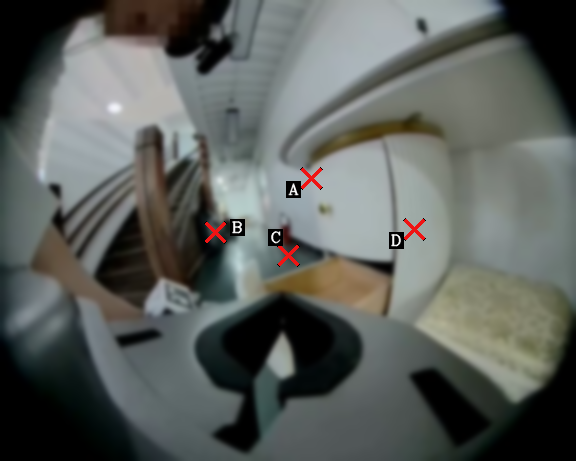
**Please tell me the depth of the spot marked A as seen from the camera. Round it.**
1 foot

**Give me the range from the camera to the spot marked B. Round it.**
7 feet

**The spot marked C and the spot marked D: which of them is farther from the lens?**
the spot marked C

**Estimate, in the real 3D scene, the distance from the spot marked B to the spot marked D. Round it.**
8 feet

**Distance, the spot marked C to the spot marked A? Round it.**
4 feet

